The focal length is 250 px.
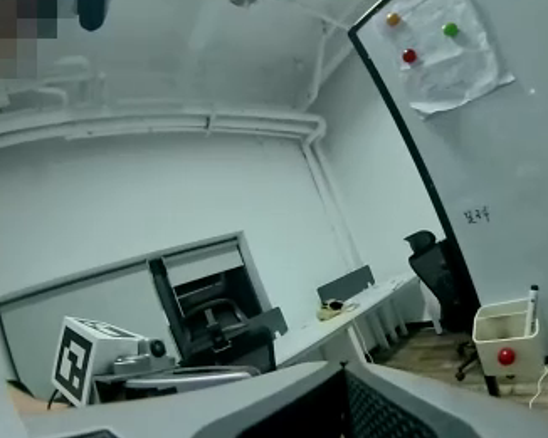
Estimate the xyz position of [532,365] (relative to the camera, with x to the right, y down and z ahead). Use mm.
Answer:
(413, 247, 239)

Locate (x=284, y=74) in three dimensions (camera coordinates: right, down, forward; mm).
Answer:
(63, -1795, 3018)

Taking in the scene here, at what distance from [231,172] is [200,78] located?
1115 millimetres

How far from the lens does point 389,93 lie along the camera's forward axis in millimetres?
510

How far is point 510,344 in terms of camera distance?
0.890ft

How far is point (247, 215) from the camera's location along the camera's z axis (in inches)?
103.48

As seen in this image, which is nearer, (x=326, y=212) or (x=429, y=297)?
(x=429, y=297)

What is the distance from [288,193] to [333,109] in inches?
47.58

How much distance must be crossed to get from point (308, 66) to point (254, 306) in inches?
112.16

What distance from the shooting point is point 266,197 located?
2.795 metres

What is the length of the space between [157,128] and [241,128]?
2.682ft

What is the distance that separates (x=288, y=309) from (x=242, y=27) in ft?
9.249

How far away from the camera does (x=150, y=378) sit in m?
0.203

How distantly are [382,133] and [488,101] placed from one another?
239.4 centimetres

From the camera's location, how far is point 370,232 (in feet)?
9.273

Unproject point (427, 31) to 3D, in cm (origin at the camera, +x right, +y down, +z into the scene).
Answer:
(29.2, -41.1, 40.6)

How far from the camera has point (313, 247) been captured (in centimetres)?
281.1

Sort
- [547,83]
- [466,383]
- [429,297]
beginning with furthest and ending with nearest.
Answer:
[429,297] > [466,383] > [547,83]

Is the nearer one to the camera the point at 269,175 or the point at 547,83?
the point at 547,83

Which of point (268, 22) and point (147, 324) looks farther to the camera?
point (268, 22)

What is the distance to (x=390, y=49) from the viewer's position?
484 mm

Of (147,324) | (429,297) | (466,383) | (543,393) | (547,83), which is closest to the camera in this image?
(547,83)

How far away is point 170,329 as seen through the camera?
205.8 cm
